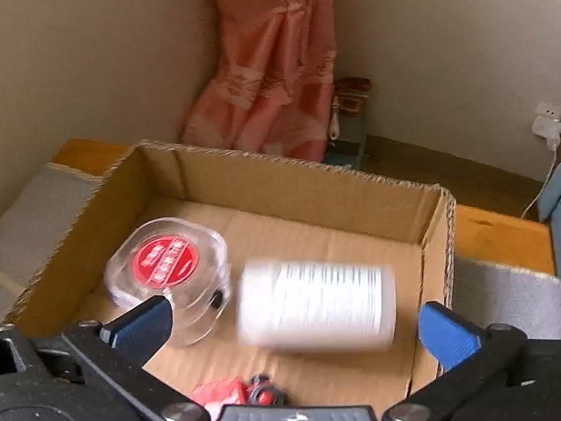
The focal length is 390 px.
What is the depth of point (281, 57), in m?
0.718
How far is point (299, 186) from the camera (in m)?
0.283
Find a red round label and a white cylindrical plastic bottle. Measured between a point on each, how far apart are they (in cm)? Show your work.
Red round label: pixel (169, 271), depth ≈ 22.7 cm
White cylindrical plastic bottle: pixel (317, 303), depth ≈ 21.4 cm
Difference in the image plane ≈ 9.2 cm
Depth difference = 22.7 − 21.4 = 1.3 cm
Distance = √(difference in the image plane² + depth difference²) = √(9.2² + 1.3²) = 9.3 cm
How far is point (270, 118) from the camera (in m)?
0.756
